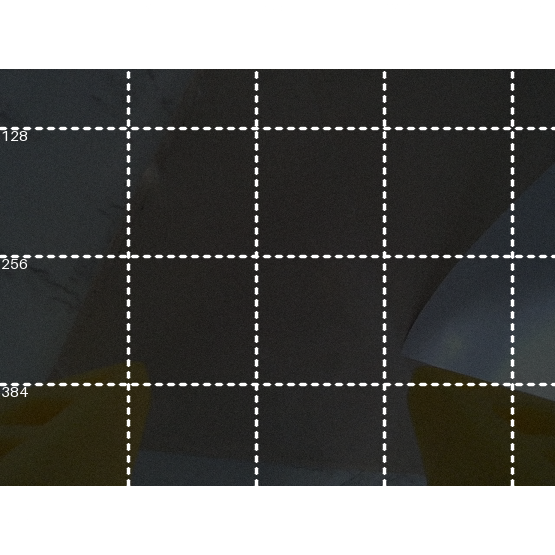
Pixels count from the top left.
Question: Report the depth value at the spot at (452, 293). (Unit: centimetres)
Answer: 21.8

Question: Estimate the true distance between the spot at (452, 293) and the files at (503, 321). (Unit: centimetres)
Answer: 7.6

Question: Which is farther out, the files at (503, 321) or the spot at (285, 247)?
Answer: files at (503, 321)

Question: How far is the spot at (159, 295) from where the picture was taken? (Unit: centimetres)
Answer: 12.5

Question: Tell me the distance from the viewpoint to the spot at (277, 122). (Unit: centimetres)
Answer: 13.6

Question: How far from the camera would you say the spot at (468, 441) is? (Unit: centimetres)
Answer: 6.6

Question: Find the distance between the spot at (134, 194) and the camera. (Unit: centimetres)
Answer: 11.4

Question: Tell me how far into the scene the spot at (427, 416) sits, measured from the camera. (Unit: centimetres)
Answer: 8.4

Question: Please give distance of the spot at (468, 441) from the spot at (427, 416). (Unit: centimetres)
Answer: 1.8

